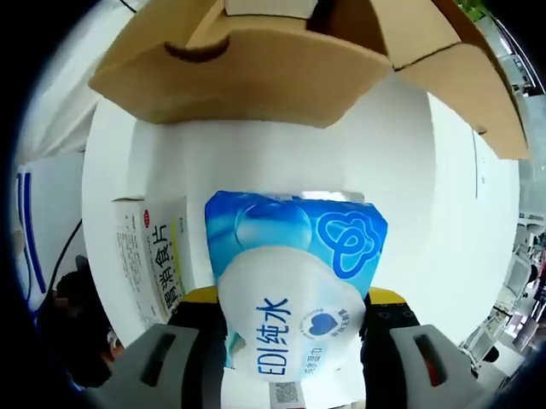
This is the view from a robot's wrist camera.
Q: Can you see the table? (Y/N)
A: Y.
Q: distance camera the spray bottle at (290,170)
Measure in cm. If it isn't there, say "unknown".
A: unknown
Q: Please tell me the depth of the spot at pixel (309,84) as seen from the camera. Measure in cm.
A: 7.3 centimeters.
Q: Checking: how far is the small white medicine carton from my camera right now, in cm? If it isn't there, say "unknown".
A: 8.8 centimeters.
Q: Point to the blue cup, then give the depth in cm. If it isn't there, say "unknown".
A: unknown
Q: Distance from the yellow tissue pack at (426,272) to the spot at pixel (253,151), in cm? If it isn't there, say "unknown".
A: unknown
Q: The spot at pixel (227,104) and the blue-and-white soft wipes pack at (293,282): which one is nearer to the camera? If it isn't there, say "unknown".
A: The blue-and-white soft wipes pack at (293,282).
